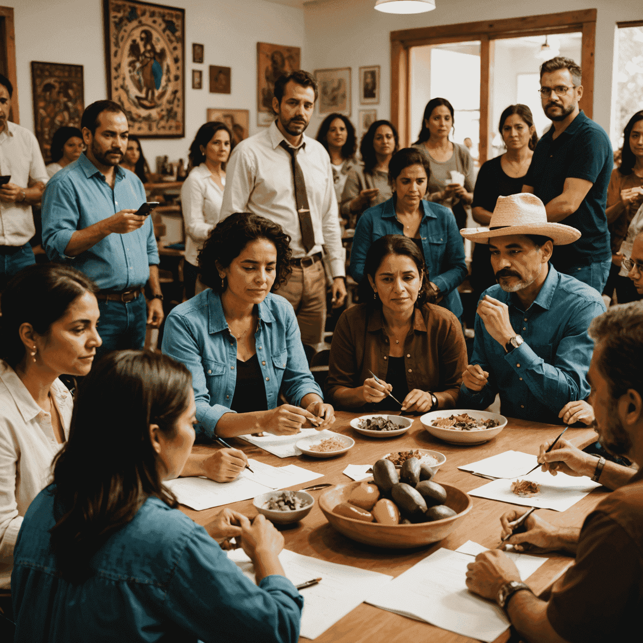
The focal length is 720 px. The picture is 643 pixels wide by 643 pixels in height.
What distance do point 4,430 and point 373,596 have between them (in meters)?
0.91

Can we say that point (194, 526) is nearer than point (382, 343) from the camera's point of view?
Yes

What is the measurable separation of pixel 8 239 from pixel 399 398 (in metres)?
2.56

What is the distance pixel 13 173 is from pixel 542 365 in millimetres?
3453

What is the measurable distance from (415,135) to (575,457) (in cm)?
703

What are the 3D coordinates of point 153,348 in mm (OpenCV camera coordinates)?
(-1441, 229, 6191)

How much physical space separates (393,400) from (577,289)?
31.1 inches

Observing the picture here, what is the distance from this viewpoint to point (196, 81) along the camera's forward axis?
7.80 meters

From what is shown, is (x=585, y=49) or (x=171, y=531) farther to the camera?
(x=585, y=49)

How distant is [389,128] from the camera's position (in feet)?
17.1

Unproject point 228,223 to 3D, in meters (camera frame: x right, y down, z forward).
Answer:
(-0.34, -0.36, 2.61)

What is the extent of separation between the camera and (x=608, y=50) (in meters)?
6.63

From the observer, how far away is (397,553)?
153cm

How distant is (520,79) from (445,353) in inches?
300

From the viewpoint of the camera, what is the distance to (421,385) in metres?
2.85

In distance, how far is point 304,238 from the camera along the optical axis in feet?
13.1

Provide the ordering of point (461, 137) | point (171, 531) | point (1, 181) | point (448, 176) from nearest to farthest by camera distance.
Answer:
point (171, 531), point (1, 181), point (448, 176), point (461, 137)

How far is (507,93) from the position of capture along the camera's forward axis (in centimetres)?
924

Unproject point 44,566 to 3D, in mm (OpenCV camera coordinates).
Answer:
(-452, 399, 1174)

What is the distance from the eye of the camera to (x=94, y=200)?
3479 millimetres

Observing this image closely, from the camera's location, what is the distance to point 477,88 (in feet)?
25.5

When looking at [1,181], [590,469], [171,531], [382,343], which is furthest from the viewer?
[1,181]

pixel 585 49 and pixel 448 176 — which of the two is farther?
pixel 585 49
